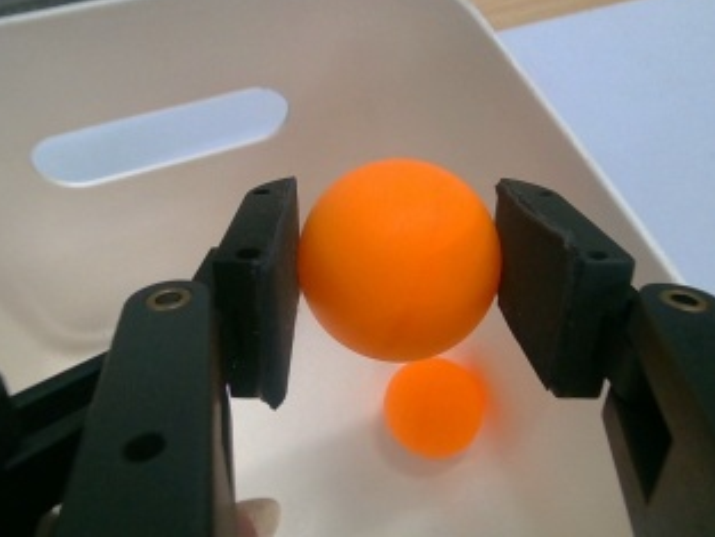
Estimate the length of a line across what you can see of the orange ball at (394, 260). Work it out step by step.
Actual size ≈ 4.2 cm
Edges: (300, 260), (499, 260)
Size in the image = 499 − 300 = 199 px
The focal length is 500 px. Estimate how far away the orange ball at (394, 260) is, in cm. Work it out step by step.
Depth = focal length × actual size / size in the image = 500 × 4.2 / 199 = 10.6 cm
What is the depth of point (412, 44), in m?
0.147
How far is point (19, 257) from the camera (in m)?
0.180
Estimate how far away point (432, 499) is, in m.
0.208
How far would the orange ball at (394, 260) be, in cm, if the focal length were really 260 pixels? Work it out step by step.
Depth = focal length × actual size / size in the image = 260 × 4.2 / 199 = 5.5 cm
